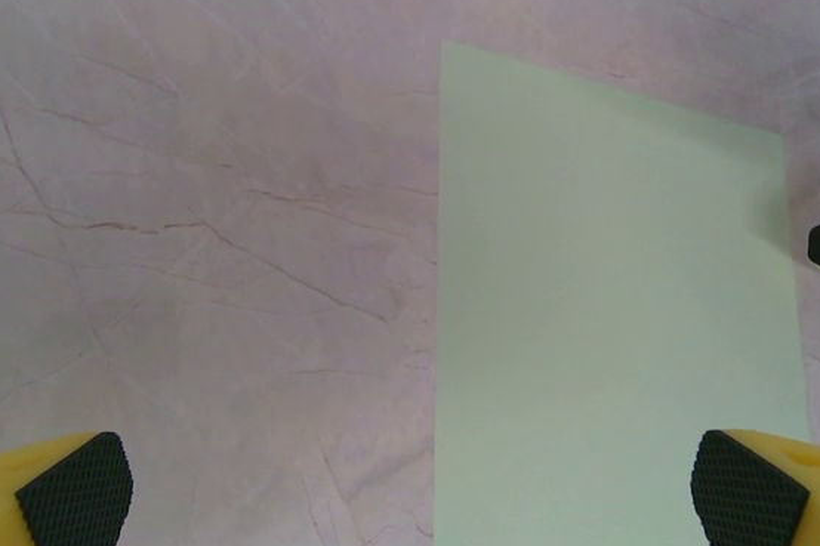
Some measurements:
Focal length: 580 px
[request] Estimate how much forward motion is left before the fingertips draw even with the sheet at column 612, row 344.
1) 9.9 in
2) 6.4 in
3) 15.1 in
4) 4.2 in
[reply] 4) 4.2 in
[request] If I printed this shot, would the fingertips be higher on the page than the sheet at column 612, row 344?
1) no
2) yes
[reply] 1) no
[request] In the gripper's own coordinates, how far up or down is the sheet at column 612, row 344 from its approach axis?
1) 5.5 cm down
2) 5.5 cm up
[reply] 1) 5.5 cm down
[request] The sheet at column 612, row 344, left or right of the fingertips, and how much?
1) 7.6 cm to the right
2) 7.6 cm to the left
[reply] 1) 7.6 cm to the right
